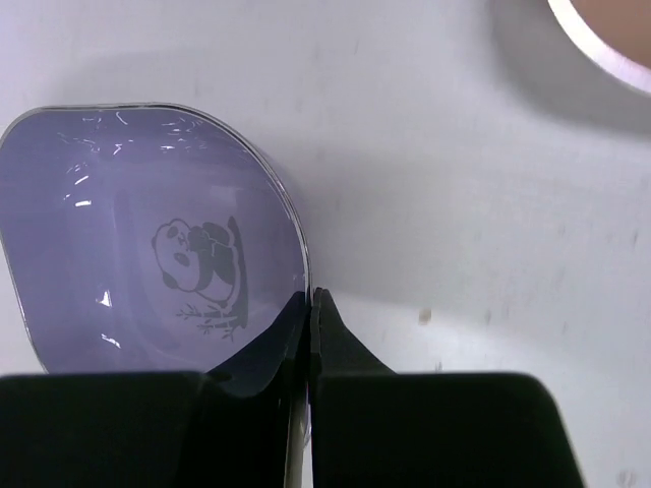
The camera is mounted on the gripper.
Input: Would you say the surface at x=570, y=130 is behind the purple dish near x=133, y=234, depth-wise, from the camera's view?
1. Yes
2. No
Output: 2
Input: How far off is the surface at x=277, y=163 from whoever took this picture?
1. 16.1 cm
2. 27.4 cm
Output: 1
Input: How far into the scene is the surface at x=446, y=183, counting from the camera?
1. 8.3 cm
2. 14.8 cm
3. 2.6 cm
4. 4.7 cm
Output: 2
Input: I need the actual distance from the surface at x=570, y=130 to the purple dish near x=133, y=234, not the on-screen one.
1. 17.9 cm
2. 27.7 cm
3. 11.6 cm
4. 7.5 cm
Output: 1
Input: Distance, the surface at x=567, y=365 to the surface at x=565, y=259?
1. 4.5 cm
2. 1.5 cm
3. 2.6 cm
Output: 1
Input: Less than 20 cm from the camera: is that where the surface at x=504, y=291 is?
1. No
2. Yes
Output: 2
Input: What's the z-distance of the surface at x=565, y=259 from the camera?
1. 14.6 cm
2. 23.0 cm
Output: 1
